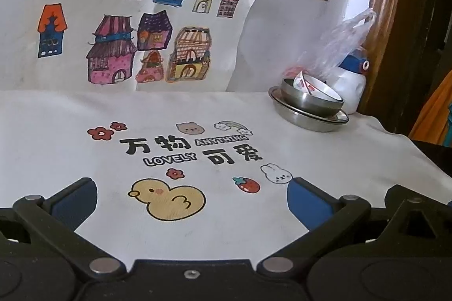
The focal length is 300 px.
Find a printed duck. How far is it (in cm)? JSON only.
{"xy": [169, 202], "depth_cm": 27.3}
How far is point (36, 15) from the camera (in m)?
0.37
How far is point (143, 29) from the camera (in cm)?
46.3
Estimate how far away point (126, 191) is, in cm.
27.3
